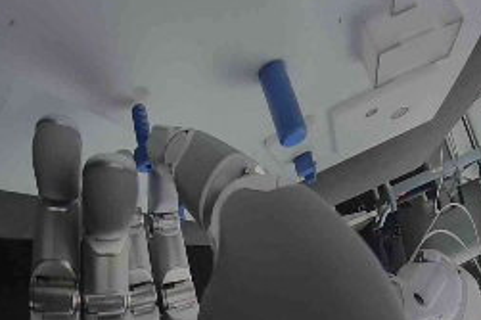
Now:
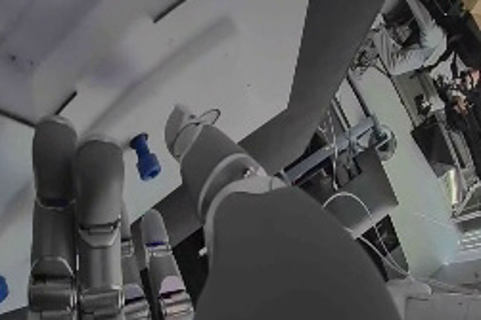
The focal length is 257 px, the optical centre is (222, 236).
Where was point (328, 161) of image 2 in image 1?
[432, 185]
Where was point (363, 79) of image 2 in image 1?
[474, 108]
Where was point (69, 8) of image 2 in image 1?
[414, 50]
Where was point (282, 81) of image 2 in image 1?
[437, 100]
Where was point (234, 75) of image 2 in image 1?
[421, 91]
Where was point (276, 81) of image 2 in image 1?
[434, 100]
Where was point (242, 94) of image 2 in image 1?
[418, 103]
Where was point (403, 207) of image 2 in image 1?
out of view
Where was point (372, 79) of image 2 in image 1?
out of view
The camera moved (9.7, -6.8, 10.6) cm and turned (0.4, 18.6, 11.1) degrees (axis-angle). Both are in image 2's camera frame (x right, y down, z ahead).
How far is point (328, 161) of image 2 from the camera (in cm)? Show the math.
In image 1: (432, 185)
Lens distortion: too large to triangulate
Depth by eye: about 139.0 cm
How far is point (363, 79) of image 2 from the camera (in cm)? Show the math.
In image 1: (474, 108)
Lens distortion: too large to triangulate
Depth by eye: about 265.3 cm
